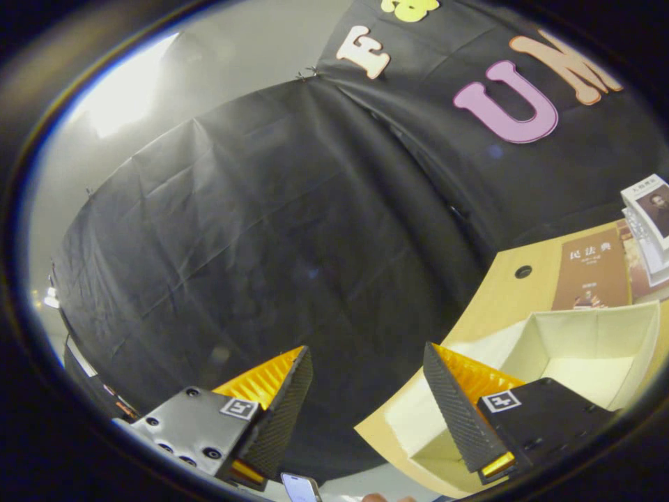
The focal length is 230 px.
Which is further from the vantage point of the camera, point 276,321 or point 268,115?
point 268,115

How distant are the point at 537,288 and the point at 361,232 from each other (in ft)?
1.93

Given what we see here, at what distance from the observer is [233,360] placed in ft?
1.88

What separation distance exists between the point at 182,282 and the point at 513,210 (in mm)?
1231

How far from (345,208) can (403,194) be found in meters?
0.26

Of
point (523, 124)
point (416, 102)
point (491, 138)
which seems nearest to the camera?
point (523, 124)

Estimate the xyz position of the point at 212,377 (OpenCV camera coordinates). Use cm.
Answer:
(-41.3, 44.6, 54.2)

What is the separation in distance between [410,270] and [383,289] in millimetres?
134

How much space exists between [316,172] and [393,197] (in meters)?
0.32

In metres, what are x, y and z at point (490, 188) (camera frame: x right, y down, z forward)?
(0.608, -0.298, 0.723)

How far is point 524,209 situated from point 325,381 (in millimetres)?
1016

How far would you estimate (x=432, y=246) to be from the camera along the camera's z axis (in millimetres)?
832

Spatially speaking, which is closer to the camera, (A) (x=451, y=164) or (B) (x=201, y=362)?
(B) (x=201, y=362)

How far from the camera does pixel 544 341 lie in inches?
7.39

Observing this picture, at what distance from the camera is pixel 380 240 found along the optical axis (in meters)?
0.78

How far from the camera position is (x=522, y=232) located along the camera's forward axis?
2.292 ft

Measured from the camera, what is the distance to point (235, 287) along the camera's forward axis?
642mm

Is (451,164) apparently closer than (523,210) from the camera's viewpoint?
No

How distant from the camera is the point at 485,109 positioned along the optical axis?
1.769 feet

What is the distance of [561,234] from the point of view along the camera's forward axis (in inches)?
21.59

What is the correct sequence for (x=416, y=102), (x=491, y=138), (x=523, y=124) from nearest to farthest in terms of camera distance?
(x=523, y=124) → (x=491, y=138) → (x=416, y=102)

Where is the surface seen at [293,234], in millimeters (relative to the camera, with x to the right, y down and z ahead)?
(-132, -60, 724)

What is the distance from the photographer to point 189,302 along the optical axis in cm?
60.1
